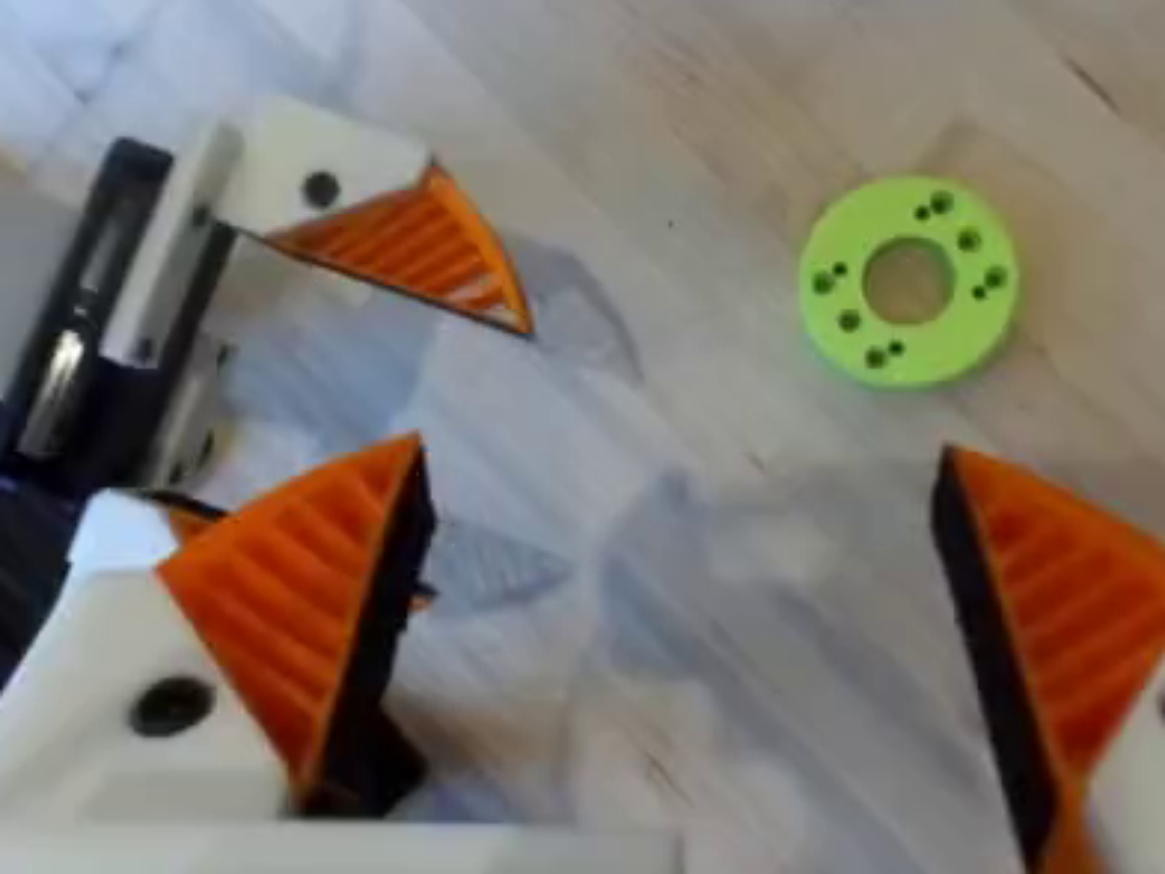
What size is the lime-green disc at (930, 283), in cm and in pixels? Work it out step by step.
Physical size ≈ 8.8 cm
Opposite edges: (800, 283), (1020, 283)
Apparent size = 1020 - 800 = 220 px
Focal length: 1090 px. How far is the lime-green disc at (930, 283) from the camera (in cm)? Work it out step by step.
Depth = focal length × physical size / apparent size = 1090 × 8.8 / 220 = 43.6 cm
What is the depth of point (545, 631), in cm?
47.9
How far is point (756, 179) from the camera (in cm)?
46.9
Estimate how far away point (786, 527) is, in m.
0.47
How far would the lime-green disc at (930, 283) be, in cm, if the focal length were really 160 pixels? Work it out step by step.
Depth = focal length × physical size / apparent size = 160 × 8.8 / 220 = 6.4 cm
